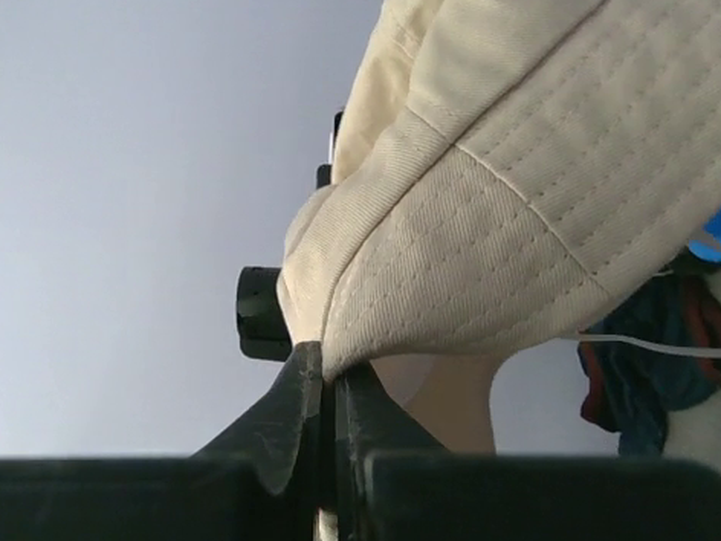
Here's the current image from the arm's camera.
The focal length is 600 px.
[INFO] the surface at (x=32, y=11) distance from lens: 0.792 metres
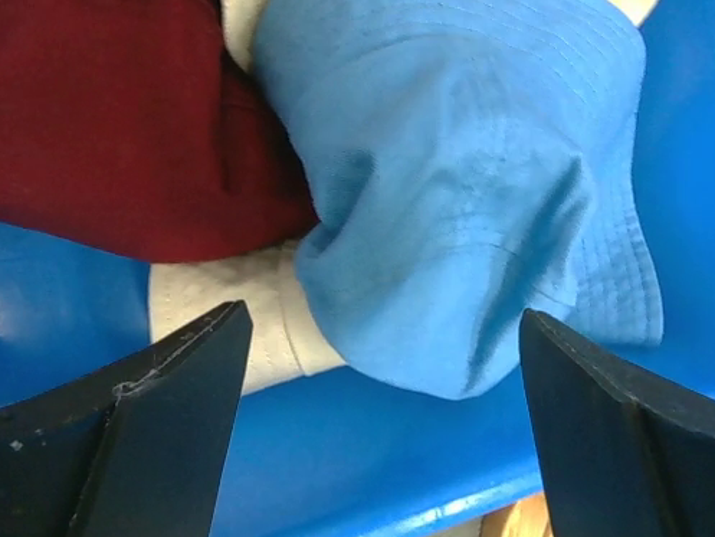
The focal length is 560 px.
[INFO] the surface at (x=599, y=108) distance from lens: 0.192 metres
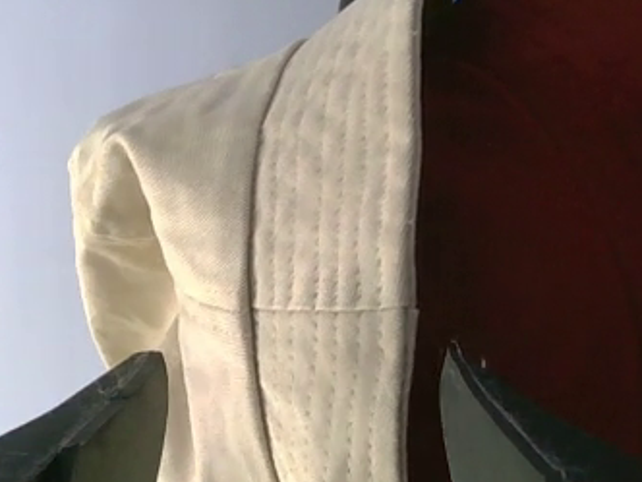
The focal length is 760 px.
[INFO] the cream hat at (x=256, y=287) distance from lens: 0.184 metres
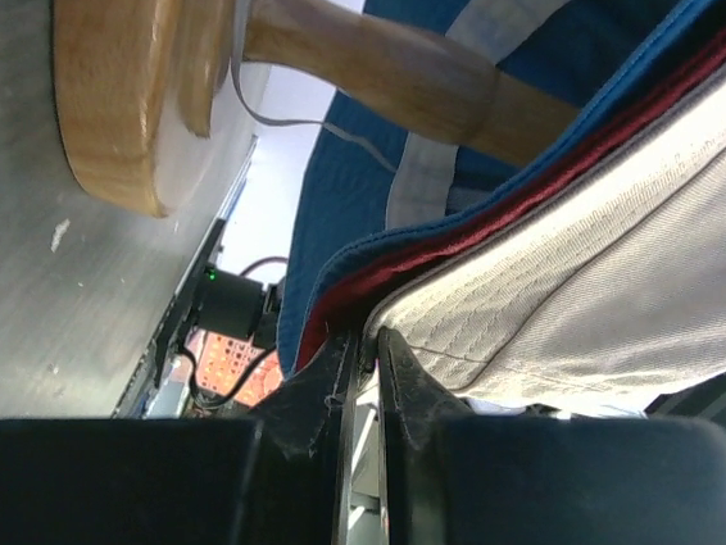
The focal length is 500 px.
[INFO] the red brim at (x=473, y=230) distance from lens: 0.115 metres
